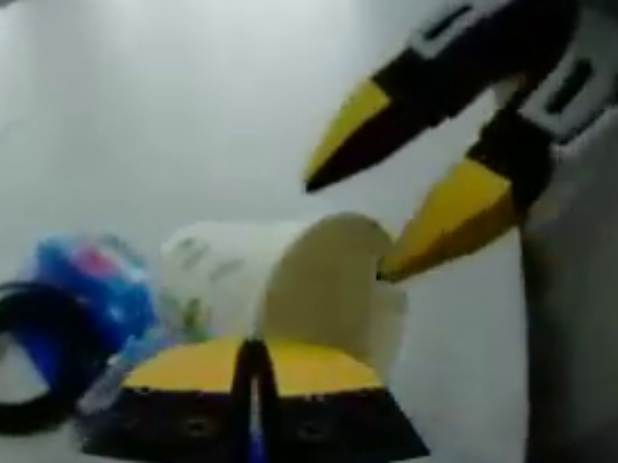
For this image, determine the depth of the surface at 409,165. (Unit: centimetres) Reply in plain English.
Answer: The depth of the surface at 409,165 is 43.5 centimetres.
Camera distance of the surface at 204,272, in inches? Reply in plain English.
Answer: The estimated depth of the surface at 204,272 from the camera is 5.8 inches.
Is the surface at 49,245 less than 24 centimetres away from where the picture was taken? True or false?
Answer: false
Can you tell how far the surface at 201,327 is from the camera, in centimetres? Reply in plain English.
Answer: The surface at 201,327 lies at roughly 14.1 centimetres from the camera.
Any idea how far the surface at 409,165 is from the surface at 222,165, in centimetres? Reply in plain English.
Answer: A string stretched from the surface at 409,165 to the surface at 222,165 would measure 17.2 centimetres.
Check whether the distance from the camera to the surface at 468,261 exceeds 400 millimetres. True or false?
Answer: false
